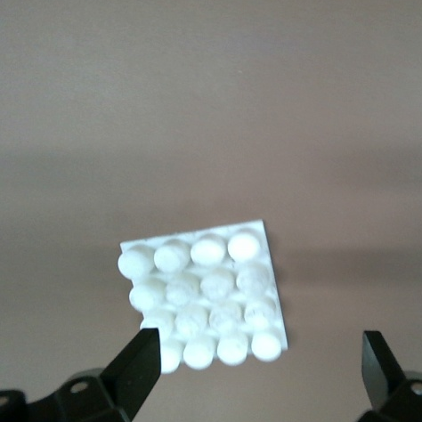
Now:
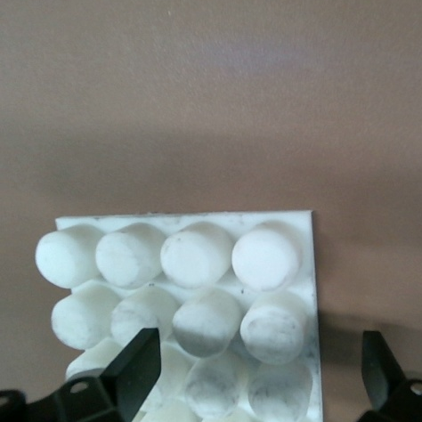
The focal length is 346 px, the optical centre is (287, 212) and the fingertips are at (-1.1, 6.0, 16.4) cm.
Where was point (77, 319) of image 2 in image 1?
[146, 295]
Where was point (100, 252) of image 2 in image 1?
[156, 257]
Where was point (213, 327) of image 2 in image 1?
[222, 284]
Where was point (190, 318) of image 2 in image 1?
[210, 282]
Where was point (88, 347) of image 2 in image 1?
[153, 310]
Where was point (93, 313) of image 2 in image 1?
[154, 291]
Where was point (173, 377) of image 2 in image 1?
[201, 318]
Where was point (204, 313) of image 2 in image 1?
[217, 278]
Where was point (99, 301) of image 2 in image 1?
[155, 285]
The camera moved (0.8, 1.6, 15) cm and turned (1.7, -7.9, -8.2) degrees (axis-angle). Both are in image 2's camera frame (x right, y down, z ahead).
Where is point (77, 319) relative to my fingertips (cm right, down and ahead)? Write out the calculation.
Match in image 1: (146, 295)
Lens distortion: small
With the camera's turn undone = (146, 295) rotated by (-1.7, 7.9, 8.2) degrees = (188, 285)
Parallax in x = 188 - 77 = 111 px
Pixels from centre = 188 - 287 = -99 px
Depth = (focal length * move right - pixels from centre * move ahead) / parallax = (346 * 0.8 - (-99) * 15) / 111 = (276.8 - (-1485)) / 111 = 1761.8 / 111 = 15.9 cm
Right of the camera ~ -9.8 cm
Down from the camera ~ 5.0 cm
From the fingertips = (right, down, depth) - fingertips = (-9.8, 5.0, 15.9) - (-1.1, 6.0, 16.4) = (-8.7, -1.0, -0.5) cm
Would closing now pinch that exact spot? no
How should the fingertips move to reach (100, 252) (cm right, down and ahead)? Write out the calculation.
Match in image 1: (156, 257)
Lens distortion: small
With the camera's turn undone = (156, 257) rotated by (-1.7, 7.9, 8.2) degrees = (202, 250)
Parallax in x = 202 - 100 = 102 px
Pixels from centre = 202 - 287 = -85 px
Depth = (focal length * move right - pixels from centre * move ahead) / parallax = (346 * 0.8 - (-85) * 15) / 102 = (276.8 - (-1275)) / 102 = 1551.8 / 102 = 15.2 cm
Right of the camera = (x - centre x) * depth / focal length = (100 - 287) * 15.2 / 346 = -8.2 cm
Down from the camera = (y - centre y) * depth / focal length = (252 - 212) * 15.2 / 346 = 1.8 cm
From the fingertips = (right, down, depth) - fingertips = (-8.2, 1.8, 15.2) - (-1.1, 6.0, 16.4) = (-7.1, -4.2, -1.2) cm
Would closing now pinch that exact spot? no
